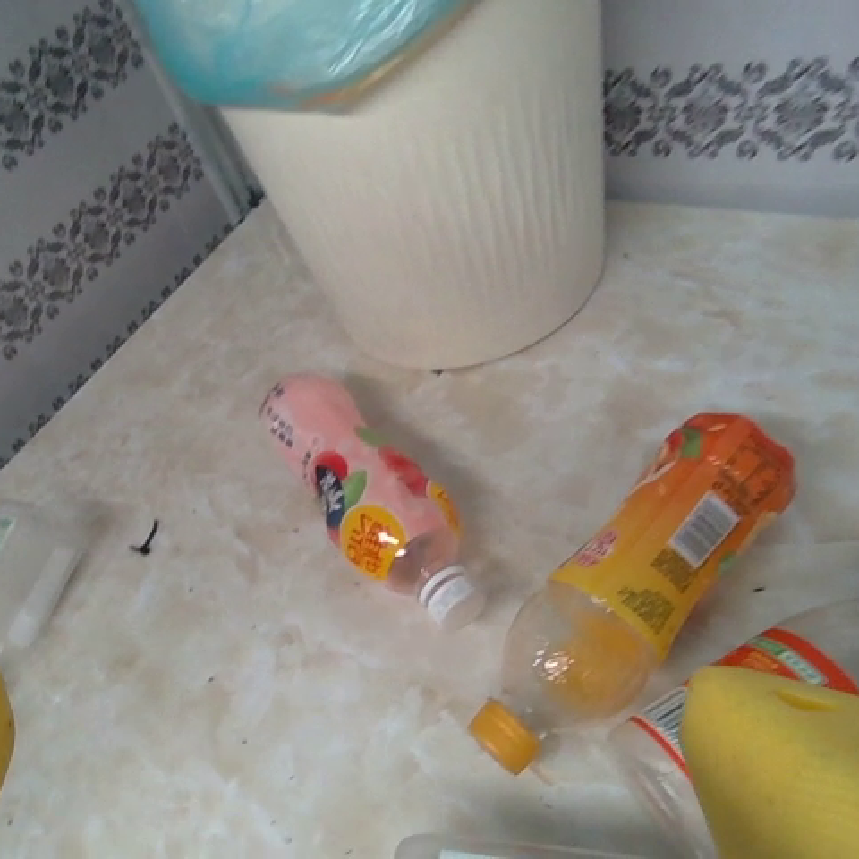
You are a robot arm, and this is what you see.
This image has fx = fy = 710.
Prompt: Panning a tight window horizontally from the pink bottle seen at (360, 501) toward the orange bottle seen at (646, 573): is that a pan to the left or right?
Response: Right.

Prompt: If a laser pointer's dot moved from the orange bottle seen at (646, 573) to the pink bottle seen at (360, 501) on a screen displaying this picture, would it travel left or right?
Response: Left.

